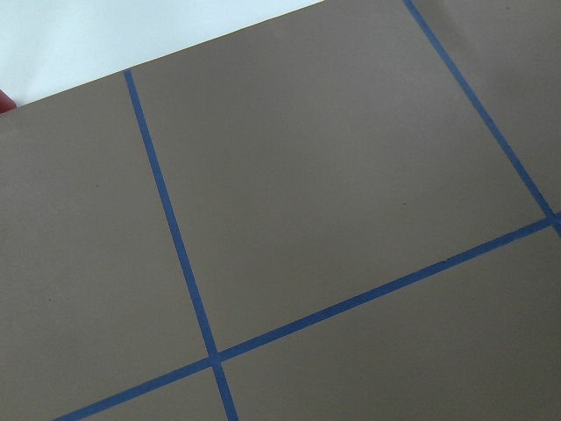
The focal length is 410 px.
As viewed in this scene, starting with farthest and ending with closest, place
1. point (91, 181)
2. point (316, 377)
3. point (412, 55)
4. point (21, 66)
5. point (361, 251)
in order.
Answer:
point (21, 66) → point (412, 55) → point (91, 181) → point (361, 251) → point (316, 377)

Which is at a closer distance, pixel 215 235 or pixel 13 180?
pixel 215 235

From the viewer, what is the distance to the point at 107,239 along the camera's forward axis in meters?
0.48

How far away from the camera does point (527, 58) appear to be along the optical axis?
1.741 ft

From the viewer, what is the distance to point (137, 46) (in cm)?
70.4

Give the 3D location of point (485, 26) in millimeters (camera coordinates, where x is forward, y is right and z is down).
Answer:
(551, 277, -253)

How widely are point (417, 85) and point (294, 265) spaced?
0.931 feet

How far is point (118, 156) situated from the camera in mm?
516

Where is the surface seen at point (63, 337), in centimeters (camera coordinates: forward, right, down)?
(44.3, -23.6, 13.5)

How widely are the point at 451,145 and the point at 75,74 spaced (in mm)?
608

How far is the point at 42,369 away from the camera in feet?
1.42

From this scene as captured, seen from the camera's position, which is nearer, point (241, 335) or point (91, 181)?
point (241, 335)

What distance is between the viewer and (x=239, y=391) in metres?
0.41

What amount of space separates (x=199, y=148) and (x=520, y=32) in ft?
1.49

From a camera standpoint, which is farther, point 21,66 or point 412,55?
point 21,66

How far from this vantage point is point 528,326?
0.42 meters

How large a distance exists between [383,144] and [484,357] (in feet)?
0.85

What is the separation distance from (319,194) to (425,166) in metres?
0.13

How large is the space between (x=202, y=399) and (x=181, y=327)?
76mm

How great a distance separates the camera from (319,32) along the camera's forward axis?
0.56 meters

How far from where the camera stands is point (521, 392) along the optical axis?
39.8 cm

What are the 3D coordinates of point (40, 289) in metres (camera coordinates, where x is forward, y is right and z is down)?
(0.462, -0.273, 0.087)

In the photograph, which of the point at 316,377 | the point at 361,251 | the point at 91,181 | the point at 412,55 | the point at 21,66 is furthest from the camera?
the point at 21,66
